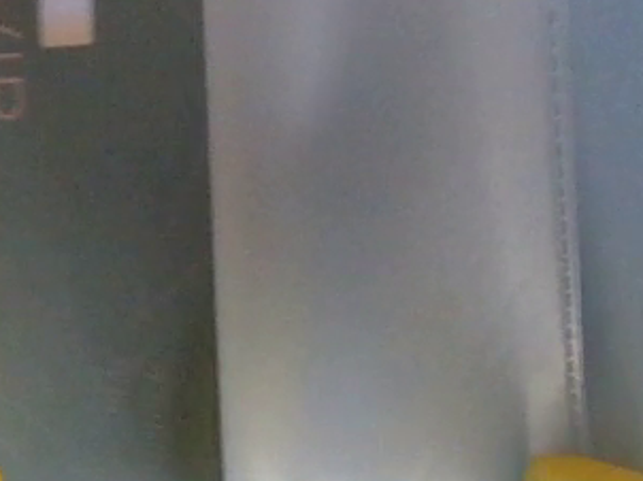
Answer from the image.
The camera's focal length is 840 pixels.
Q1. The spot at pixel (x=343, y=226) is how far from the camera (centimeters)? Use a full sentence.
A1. The distance from the camera to the spot at pixel (x=343, y=226) is 8.5 centimetres.

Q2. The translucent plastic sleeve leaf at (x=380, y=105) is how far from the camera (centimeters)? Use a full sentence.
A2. The distance from the camera to the translucent plastic sleeve leaf at (x=380, y=105) is 8.3 centimetres.

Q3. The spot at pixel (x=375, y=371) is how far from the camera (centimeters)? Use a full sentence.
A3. The distance from the camera to the spot at pixel (x=375, y=371) is 8.7 centimetres.

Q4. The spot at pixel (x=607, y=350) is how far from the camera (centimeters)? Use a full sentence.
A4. The distance from the camera to the spot at pixel (x=607, y=350) is 8.9 centimetres.

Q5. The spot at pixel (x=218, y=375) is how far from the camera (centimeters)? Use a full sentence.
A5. The distance from the camera to the spot at pixel (x=218, y=375) is 10.5 centimetres.

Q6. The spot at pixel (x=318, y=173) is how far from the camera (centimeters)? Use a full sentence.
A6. The distance from the camera to the spot at pixel (x=318, y=173) is 8.4 centimetres.

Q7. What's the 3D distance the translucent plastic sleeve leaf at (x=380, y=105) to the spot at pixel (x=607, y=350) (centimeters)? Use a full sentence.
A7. The distance separating the translucent plastic sleeve leaf at (x=380, y=105) and the spot at pixel (x=607, y=350) is roughly 3.4 centimetres.

